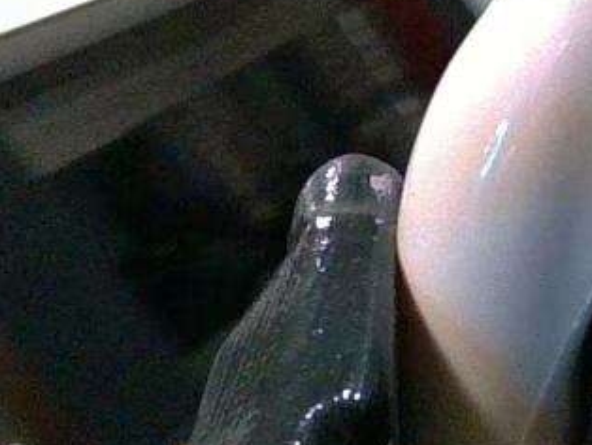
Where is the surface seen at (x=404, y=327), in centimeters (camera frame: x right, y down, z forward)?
(1.0, 1.0, 7.2)

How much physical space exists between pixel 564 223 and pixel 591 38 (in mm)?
15

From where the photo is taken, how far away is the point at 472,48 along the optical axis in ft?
0.22

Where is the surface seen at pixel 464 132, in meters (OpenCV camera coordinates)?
(0.015, -0.008, 0.065)

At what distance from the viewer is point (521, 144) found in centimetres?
6.1

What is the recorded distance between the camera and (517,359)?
0.219ft

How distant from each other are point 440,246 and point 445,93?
0.55 inches

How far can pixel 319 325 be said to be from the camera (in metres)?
0.06

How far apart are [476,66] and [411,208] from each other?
14 mm

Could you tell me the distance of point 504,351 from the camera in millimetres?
67

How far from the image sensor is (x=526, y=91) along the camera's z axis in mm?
61

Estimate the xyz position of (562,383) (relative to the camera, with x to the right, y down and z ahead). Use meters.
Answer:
(0.024, 0.014, 0.067)

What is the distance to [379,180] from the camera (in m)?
0.08

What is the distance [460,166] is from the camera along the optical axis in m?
0.07

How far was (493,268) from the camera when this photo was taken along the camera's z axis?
6.5 centimetres
